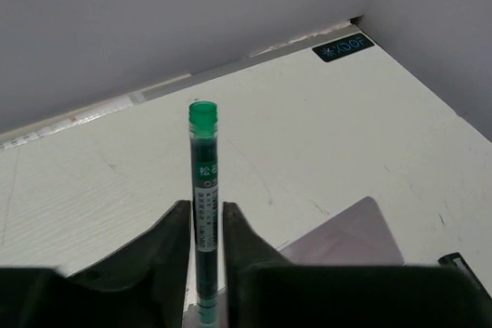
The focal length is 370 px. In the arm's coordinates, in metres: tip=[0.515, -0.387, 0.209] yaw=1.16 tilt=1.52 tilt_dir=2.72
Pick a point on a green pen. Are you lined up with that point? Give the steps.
Green pen: at (203, 156)
Where the gripper would land if it went straight down: (206, 209)
Error right in the image: about -0.006 m
Error up in the image: about 0.001 m
Image right, in the arm's axes = (cos(yaw), sin(yaw)) = (cos(1.16), sin(1.16)) = (0.399, 0.917)
Image up, in the arm's axes = (-sin(yaw), cos(yaw)) = (-0.917, 0.399)
Move = error right * image right + error up * image up = -0.006 * (0.399, 0.917) + 0.001 * (-0.917, 0.399) = (-0.003, -0.005) m
New position = tip + move = (0.515, -0.387) + (-0.003, -0.005) = (0.512, -0.392) m
Length of the move = sqrt((-0.003)^2 + (-0.005)^2) = 0.006 m
Lined up (within 0.02 m)? 0.006 < 0.02, so yes
